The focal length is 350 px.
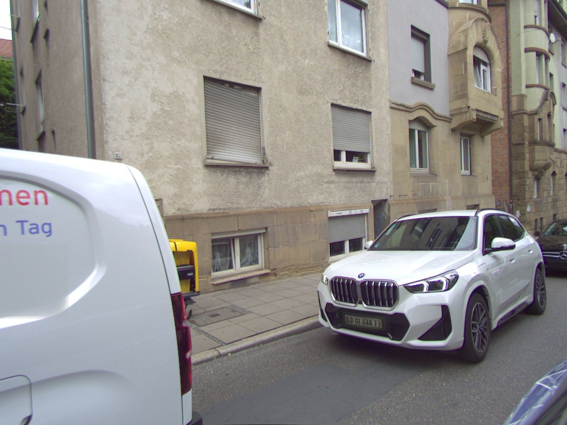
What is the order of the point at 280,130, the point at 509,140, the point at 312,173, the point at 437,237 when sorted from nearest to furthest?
the point at 437,237 < the point at 280,130 < the point at 312,173 < the point at 509,140

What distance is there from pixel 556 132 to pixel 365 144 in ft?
60.7

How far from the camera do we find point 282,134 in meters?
8.16

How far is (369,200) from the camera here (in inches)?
410

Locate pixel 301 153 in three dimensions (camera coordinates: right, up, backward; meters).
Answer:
(0.43, 1.37, -8.57)

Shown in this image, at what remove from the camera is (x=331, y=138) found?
935 centimetres

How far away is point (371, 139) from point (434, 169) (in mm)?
4239

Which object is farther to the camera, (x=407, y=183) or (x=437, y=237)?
(x=407, y=183)

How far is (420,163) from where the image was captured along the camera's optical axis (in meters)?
13.0

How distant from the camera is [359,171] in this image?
398 inches

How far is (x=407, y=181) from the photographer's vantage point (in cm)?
1196

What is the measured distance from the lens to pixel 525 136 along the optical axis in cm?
2050

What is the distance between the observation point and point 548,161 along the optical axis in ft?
69.7

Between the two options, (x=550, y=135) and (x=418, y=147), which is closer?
(x=418, y=147)

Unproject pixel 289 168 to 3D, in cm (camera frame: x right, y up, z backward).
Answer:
(15, 101, -831)

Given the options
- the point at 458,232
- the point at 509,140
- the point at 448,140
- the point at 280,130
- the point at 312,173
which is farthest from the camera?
the point at 509,140

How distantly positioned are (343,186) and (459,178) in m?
7.46

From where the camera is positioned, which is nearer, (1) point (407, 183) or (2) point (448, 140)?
(1) point (407, 183)

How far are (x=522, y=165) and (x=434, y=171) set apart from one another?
34.9 feet

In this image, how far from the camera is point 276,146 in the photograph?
8.05 metres

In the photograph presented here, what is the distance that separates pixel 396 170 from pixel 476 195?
6424mm

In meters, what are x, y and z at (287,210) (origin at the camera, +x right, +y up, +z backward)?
(0.11, 0.05, -8.16)

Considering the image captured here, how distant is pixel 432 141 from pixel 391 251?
10377 millimetres
